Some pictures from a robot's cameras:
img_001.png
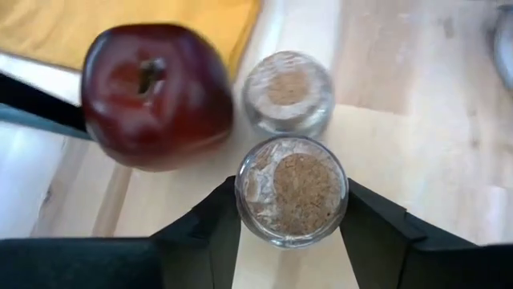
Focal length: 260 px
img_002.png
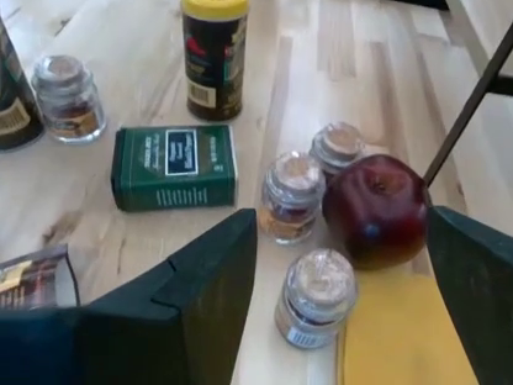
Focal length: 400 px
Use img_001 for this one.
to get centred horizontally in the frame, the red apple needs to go right.
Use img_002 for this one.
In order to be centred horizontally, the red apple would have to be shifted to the left.
